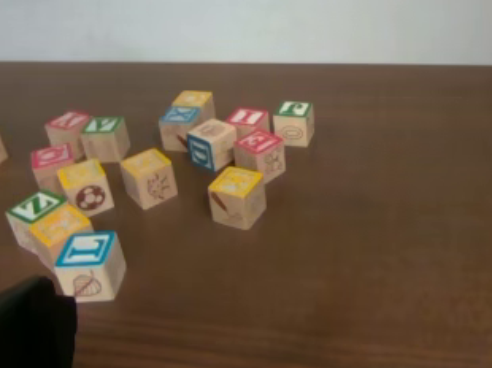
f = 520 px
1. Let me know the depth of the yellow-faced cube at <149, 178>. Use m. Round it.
0.39 m.
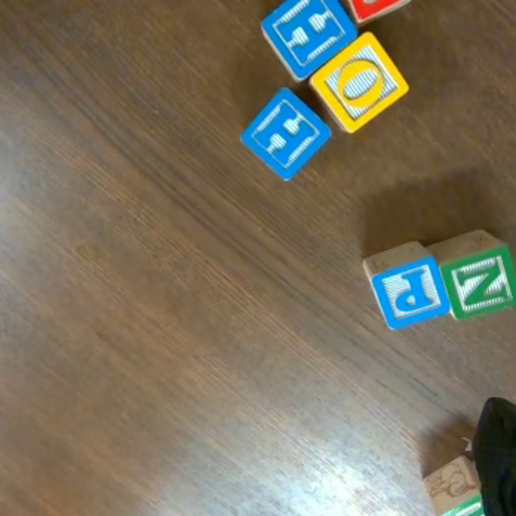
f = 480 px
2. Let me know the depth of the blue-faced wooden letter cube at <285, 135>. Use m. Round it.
0.22 m.
